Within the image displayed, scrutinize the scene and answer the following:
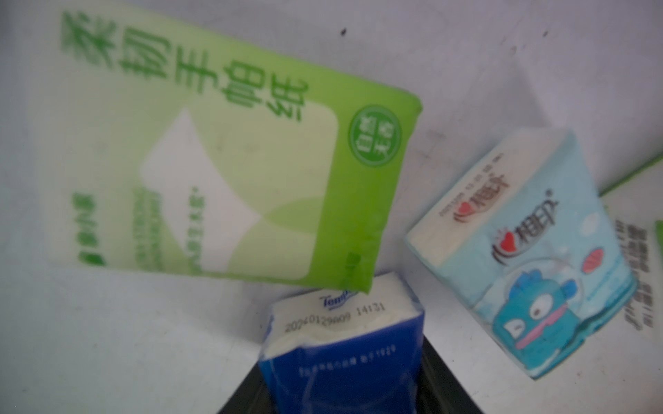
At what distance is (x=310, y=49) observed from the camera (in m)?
0.06

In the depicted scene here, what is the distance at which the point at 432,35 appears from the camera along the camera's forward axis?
0.07m

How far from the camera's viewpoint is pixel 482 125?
79 mm

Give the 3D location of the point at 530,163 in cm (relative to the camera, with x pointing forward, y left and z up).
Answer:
(7.0, -5.7, 1.2)

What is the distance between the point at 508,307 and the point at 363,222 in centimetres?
5.7

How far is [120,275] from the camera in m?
0.07

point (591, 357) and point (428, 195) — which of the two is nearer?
point (428, 195)

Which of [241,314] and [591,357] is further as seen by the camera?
[591,357]

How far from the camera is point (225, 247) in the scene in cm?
5.2

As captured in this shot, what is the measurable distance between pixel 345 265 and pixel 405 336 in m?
0.03

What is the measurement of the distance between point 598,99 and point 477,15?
0.184 ft

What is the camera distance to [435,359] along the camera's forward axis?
7.4 cm

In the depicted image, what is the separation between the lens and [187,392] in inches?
3.70

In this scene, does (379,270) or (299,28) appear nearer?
(299,28)

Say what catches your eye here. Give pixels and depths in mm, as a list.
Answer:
- teal-white packet [530, 268]: 70 mm
- dark blue packet [340, 352]: 63 mm
- light green packet [215, 161]: 47 mm

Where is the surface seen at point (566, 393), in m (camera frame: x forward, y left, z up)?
(0.142, -0.139, -0.107)

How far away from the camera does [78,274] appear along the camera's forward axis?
0.07 meters

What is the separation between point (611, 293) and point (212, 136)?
0.13m
